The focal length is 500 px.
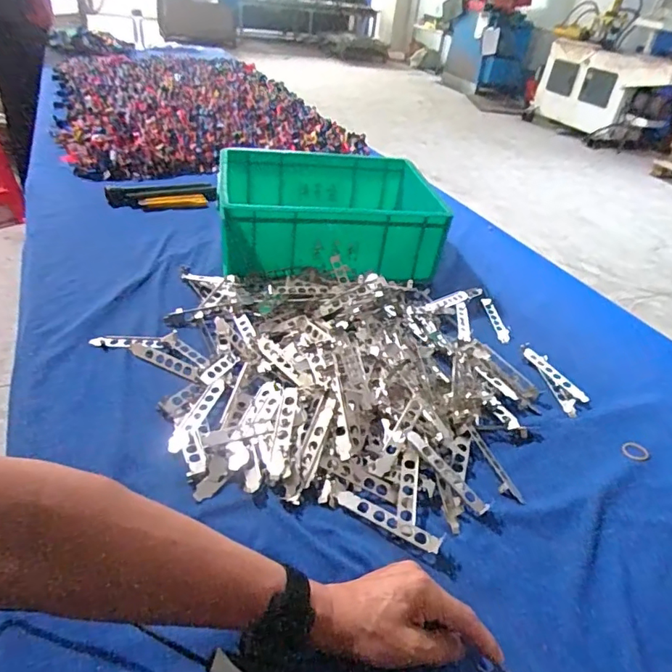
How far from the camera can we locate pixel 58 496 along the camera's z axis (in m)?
0.303

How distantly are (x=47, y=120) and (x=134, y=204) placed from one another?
0.701m

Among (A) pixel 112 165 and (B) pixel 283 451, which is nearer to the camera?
(B) pixel 283 451

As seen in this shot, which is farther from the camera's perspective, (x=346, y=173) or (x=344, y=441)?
(x=346, y=173)

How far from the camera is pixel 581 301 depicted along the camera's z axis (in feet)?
3.247

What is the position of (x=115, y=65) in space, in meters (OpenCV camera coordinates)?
(-0.961, -1.175, 2.190)

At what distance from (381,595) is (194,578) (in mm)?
149

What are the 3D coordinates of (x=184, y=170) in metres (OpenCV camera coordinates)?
(-0.401, -0.438, 1.335)

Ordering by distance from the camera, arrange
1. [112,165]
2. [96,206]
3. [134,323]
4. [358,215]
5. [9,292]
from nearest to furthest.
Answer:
[134,323], [358,215], [96,206], [112,165], [9,292]

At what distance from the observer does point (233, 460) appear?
22.03 inches

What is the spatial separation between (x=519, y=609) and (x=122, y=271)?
78.1cm

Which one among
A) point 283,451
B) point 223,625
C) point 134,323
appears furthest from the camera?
point 134,323

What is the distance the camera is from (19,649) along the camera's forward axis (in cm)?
40.3

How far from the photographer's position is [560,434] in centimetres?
67.7

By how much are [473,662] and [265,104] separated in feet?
6.497

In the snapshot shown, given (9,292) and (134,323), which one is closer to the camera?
(134,323)

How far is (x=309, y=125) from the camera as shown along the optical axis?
1769mm

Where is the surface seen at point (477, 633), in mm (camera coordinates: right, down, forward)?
(112, 235, 399)

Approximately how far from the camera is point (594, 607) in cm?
48.6

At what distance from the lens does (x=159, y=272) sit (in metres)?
0.888

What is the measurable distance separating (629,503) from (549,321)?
0.384 metres

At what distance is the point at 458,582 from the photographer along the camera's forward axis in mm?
489

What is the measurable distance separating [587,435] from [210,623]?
21.24 inches
